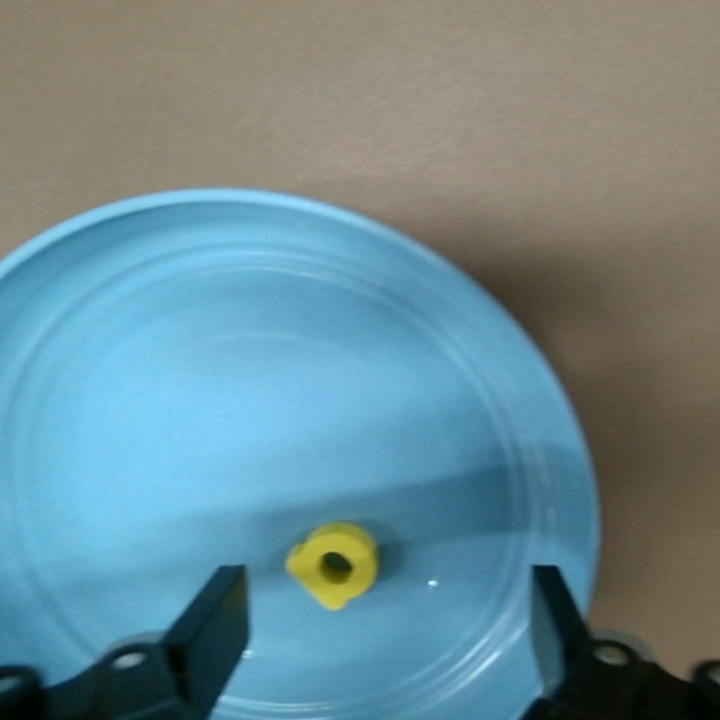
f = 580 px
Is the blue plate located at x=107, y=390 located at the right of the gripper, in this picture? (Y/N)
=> N
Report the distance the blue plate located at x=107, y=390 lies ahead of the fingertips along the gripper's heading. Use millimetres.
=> The axial distance from the jaws to the blue plate located at x=107, y=390 is 15 mm.
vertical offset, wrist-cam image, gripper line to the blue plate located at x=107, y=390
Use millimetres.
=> From the hand camera's perspective, the blue plate located at x=107, y=390 is offset from the gripper centerline by 54 mm up.
